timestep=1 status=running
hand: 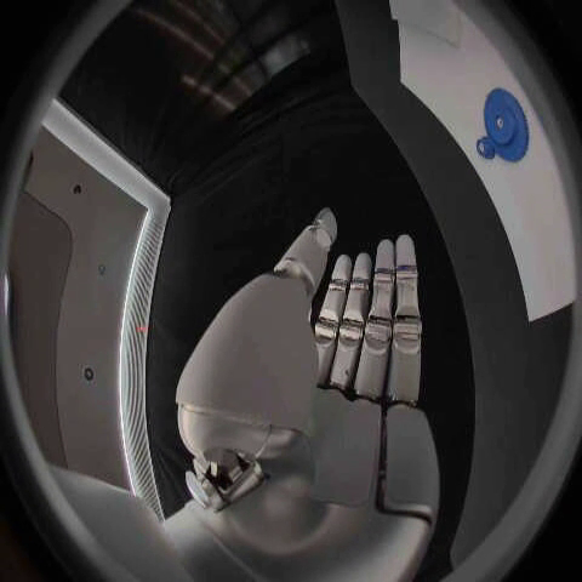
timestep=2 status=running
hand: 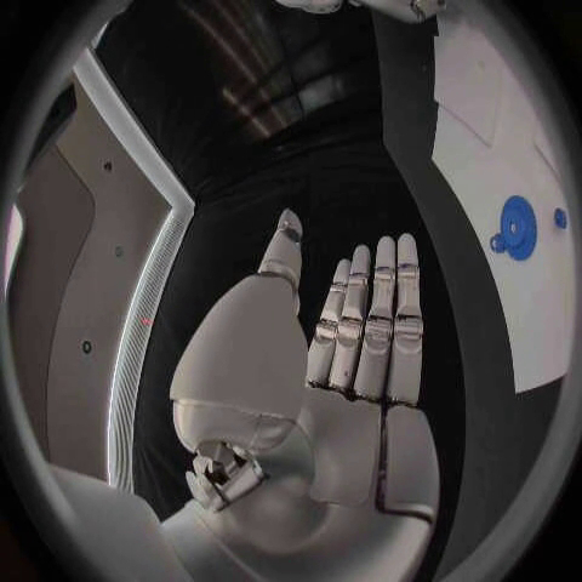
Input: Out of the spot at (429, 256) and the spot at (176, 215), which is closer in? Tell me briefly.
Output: It looks like the spot at (429, 256) is nearer.
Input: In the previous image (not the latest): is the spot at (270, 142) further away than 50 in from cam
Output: no
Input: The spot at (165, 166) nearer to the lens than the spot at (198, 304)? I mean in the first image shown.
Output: no
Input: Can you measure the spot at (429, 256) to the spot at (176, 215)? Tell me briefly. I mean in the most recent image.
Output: I get 86.1 in.
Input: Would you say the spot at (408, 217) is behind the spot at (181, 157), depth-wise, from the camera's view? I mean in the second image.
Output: no
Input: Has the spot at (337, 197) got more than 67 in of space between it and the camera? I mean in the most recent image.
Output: no
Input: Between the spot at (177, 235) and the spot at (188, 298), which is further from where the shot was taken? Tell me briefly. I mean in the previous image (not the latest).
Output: The farther one is the spot at (177, 235).
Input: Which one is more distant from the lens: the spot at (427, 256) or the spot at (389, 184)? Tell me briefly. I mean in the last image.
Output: The spot at (389, 184) lies farther out.
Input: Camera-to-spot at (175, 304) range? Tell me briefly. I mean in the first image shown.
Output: Somewhere near 40.9 in.
